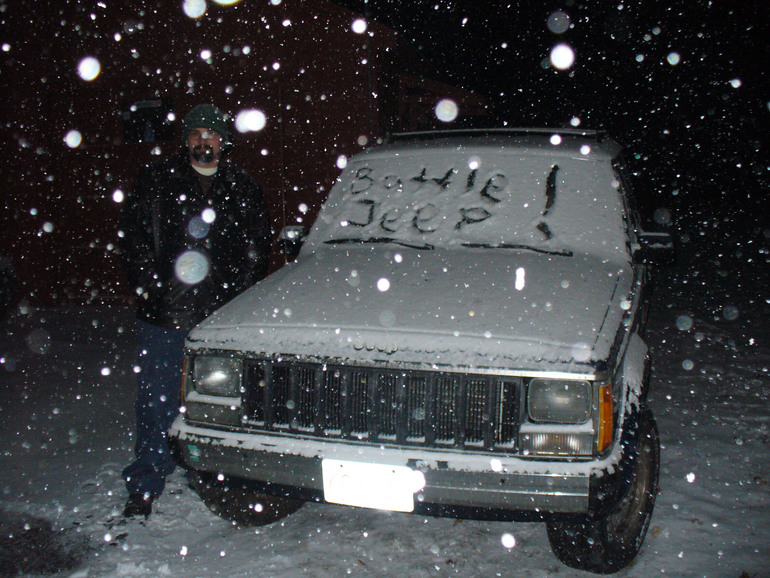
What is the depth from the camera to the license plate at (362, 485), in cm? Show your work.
Edge pixels: (323, 481), (413, 489)
True span parallel to the image plane ~ 29.2 cm
Apparent span = sqrt((413 - 323)**2 + (489 - 481)**2) = 90 px
Focal length ~ 820 px
Distance from the camera = focal length * true span / apparent span = 820 * 29.2 / 90 = 266.0 cm
